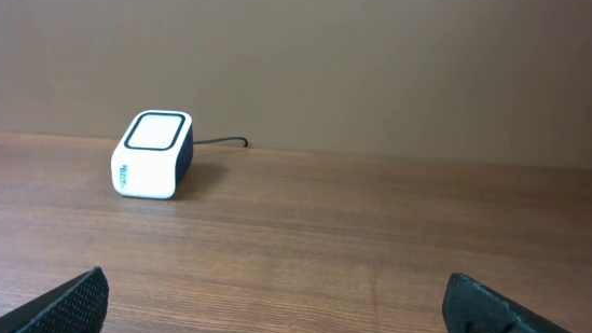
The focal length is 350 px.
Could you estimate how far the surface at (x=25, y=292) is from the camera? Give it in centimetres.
31.3 centimeters
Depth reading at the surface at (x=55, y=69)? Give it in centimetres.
59.3 centimeters
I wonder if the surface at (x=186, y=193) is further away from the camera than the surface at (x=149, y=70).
No
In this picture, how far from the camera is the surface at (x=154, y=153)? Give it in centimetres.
45.5 centimeters
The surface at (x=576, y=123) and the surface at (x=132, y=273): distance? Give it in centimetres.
68.9 centimeters
